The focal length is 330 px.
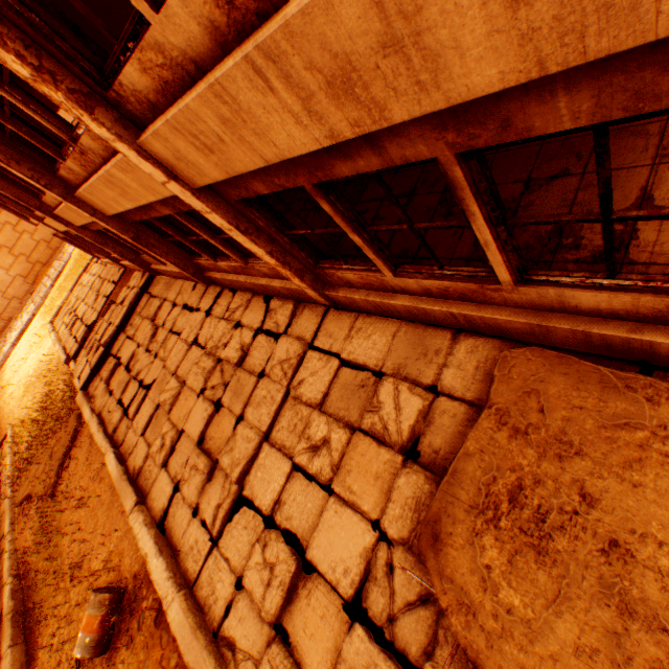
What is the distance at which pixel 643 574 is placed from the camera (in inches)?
83.8

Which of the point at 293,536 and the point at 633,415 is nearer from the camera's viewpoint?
the point at 633,415

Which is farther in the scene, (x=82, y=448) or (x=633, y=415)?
(x=82, y=448)

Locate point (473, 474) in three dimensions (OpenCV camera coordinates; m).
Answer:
(1.22, 1.23, 2.94)

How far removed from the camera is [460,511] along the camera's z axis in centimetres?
287

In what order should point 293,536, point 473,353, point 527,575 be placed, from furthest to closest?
point 293,536
point 473,353
point 527,575

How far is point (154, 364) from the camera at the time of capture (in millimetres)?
9492

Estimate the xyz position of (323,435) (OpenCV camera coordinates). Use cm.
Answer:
(-15, 141, 469)

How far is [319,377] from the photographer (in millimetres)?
5258

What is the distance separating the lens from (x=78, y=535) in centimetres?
902

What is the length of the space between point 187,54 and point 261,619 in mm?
5714

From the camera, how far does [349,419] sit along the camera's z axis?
15.2 ft

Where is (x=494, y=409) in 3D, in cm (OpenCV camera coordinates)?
(148, 69, 308)

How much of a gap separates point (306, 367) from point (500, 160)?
159 inches

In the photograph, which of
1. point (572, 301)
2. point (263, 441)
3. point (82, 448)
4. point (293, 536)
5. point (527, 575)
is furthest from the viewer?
point (82, 448)

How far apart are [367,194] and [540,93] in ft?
15.2

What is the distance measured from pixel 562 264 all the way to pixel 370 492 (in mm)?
3230

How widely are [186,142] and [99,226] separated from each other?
29.2 ft

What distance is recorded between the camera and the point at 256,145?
102 inches

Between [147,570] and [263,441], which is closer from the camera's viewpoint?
[263,441]

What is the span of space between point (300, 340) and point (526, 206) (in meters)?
3.84

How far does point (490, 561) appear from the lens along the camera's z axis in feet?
8.59

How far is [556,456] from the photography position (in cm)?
266
